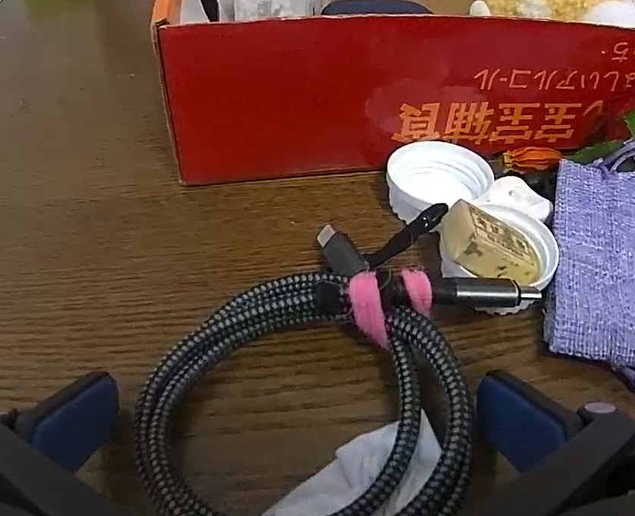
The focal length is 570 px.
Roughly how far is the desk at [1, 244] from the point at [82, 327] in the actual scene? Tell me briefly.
Roughly 6.4 centimeters.

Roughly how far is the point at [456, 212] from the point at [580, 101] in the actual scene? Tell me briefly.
Roughly 9.5 centimeters.

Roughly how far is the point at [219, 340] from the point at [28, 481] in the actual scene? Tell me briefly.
Roughly 9.2 centimeters.

